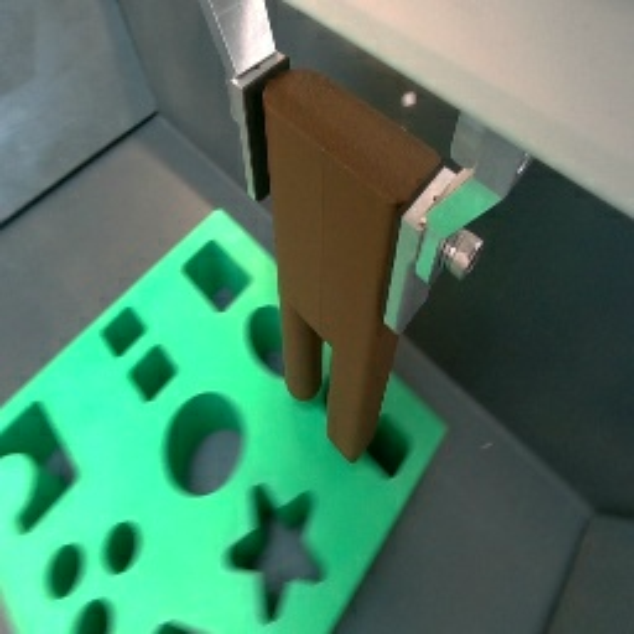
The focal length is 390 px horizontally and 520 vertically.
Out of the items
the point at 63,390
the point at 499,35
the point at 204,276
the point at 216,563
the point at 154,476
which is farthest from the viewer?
the point at 204,276

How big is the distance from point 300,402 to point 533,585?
179mm

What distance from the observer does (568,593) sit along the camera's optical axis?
243mm

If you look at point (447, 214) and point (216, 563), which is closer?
point (447, 214)

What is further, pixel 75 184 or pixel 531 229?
pixel 75 184

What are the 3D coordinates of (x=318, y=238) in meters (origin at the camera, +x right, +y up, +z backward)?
(0.003, 0.021, -0.142)

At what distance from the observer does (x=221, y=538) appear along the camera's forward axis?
22.5 cm

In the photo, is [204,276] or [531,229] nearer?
[531,229]

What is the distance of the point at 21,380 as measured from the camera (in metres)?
0.329

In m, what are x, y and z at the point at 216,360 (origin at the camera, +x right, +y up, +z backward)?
(-0.066, -0.023, -0.276)

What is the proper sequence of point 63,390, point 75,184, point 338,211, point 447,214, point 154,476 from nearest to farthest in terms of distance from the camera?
point 447,214, point 338,211, point 154,476, point 63,390, point 75,184

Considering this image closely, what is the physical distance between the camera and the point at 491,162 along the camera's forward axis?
87 mm

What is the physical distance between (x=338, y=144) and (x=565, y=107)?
66 millimetres

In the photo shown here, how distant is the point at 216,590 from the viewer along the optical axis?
0.701ft

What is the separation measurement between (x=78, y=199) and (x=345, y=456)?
1.232 ft

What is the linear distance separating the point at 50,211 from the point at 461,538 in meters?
0.461

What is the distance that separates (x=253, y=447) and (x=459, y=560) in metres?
0.152

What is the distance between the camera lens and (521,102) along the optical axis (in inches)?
2.68

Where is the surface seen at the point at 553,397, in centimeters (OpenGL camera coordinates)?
(16.7, -4.2, -26.3)

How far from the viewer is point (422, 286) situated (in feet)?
0.416

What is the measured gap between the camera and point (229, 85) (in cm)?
13.4

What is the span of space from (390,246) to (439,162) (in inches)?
0.92

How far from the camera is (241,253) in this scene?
1.035ft
